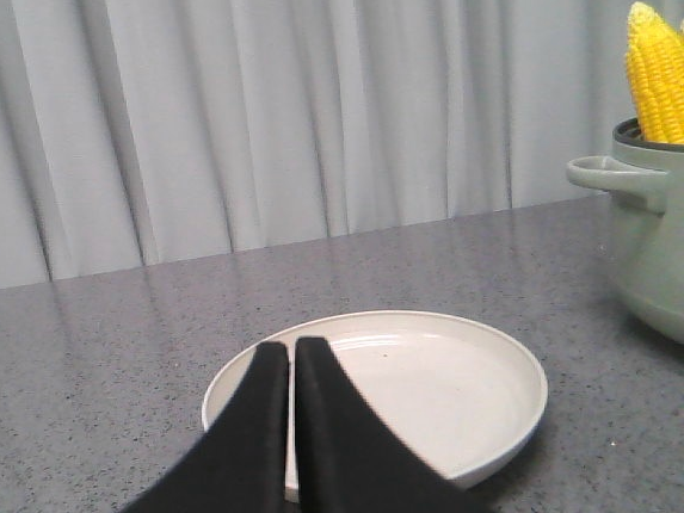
With the camera turning rightward, would whatever is at the centre of the current view leave the shot earlier or later than the cob at (x=655, y=43)? Earlier
If one arm comes in from the left edge of the photo and another from the right, which arm is farther from the cob at (x=655, y=43), left or right? Left
